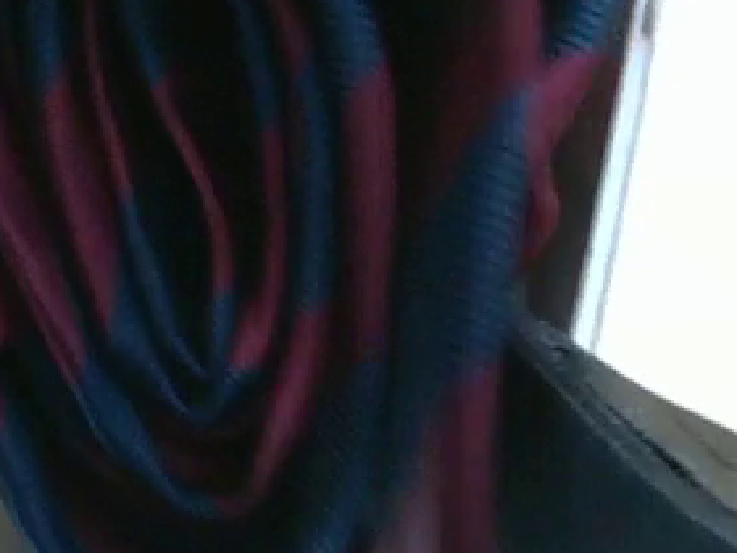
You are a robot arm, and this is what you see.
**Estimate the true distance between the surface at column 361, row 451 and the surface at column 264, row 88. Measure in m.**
Approximately 0.040 m

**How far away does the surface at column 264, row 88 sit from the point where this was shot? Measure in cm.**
Approximately 11.8 cm

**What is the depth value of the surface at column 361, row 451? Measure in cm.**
Approximately 12.5 cm

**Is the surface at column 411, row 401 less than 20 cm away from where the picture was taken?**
Yep

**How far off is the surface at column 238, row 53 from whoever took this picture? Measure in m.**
Approximately 0.121 m

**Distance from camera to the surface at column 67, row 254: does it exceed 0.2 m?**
Nope

